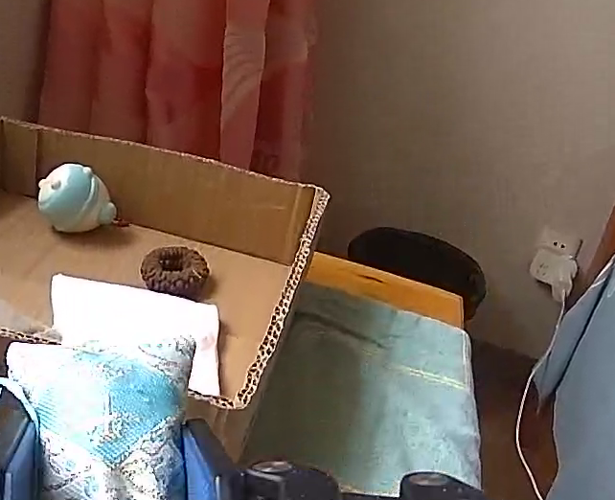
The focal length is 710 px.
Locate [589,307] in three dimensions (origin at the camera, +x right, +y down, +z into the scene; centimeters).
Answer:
(48.3, 9.1, 113.6)

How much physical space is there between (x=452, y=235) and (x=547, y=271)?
0.202 meters

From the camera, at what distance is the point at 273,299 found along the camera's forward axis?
0.464 m

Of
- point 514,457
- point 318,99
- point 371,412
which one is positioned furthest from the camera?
point 318,99

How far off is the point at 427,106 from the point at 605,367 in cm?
55.2

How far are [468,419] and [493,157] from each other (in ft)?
3.055

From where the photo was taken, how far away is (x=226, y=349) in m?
0.403

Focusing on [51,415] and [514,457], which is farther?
[514,457]

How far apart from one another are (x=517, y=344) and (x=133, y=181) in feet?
3.648

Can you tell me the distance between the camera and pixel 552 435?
1.124 metres

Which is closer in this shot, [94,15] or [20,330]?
[20,330]

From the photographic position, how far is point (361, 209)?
1365 millimetres

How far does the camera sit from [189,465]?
0.393 ft

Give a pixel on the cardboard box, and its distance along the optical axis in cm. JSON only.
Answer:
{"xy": [260, 234], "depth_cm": 50.3}

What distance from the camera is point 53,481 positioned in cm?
11.1

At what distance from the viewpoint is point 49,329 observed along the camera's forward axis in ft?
1.170

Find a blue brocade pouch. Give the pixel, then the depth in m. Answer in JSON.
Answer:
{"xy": [111, 454], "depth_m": 0.115}

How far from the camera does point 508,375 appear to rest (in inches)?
55.60

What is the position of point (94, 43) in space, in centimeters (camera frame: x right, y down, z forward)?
(-27.2, -27.6, 88.5)
